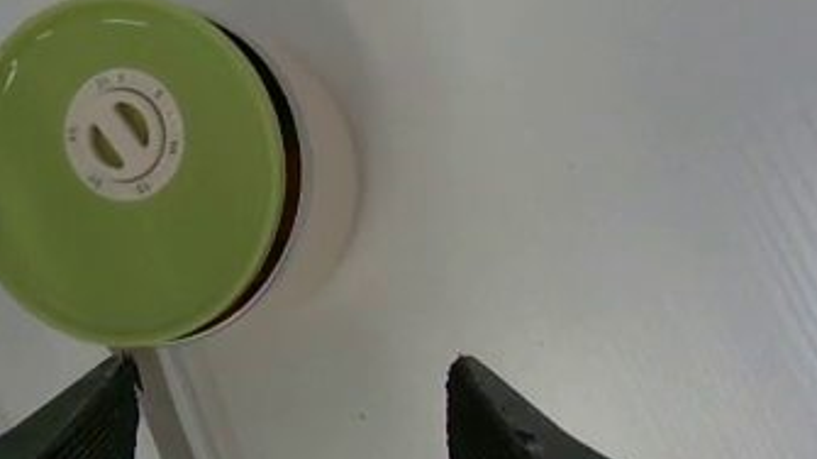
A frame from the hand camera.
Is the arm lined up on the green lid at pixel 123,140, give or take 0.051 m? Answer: No.
